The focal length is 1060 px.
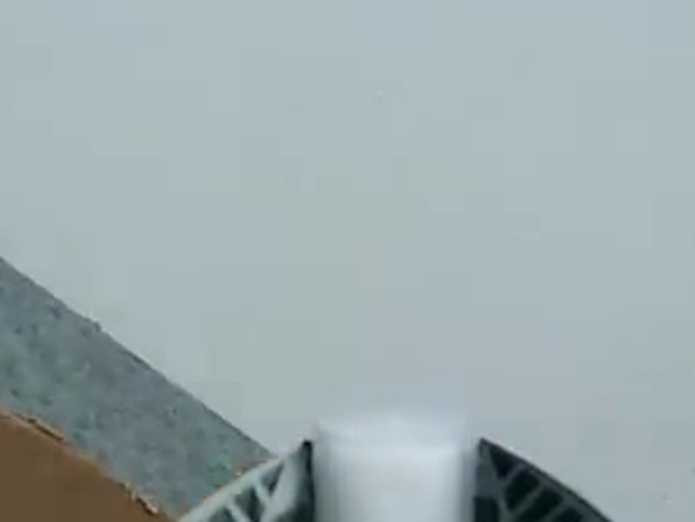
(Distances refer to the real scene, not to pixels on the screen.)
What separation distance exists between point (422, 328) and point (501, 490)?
1.587ft

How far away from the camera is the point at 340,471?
12.6cm

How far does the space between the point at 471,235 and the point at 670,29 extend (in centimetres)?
14.6

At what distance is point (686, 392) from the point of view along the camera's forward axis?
60.2cm

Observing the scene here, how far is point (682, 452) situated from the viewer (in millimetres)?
619

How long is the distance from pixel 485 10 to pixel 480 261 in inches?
5.30

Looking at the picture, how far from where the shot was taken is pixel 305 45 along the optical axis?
54.2 cm

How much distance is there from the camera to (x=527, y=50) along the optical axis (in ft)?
1.752

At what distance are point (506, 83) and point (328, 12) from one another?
9.5 cm

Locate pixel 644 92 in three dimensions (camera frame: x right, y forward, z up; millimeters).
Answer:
(151, 538, 86)

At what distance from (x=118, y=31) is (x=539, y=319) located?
268 mm

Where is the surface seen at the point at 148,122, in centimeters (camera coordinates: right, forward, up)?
(-10.2, 57.0, 7.1)

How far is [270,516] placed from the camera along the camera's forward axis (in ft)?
0.382

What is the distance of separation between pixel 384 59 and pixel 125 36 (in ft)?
0.423

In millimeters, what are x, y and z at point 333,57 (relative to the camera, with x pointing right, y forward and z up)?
(-6, 544, 101)

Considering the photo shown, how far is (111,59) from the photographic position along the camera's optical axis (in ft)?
1.827

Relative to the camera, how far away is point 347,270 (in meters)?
0.595

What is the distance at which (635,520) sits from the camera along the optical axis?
2.136 ft
